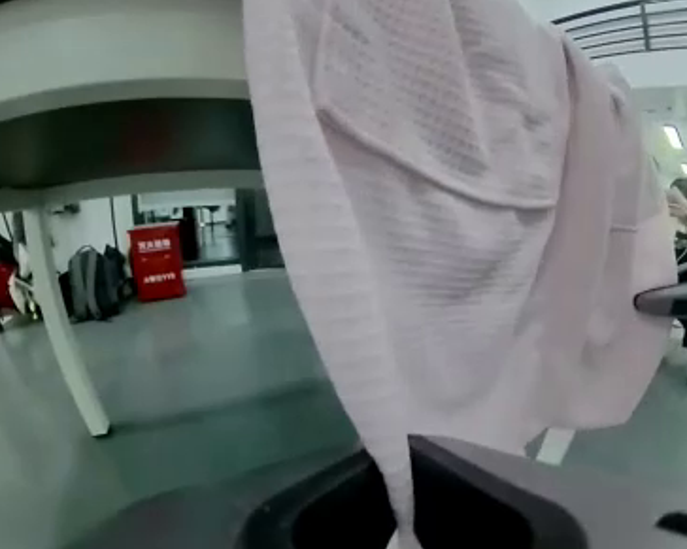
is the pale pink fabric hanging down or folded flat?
hanging down
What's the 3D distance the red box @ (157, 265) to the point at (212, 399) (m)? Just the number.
1.52
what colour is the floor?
The floor is grey-green.
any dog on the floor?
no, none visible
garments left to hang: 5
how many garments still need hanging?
There are 5 garments left to hang.
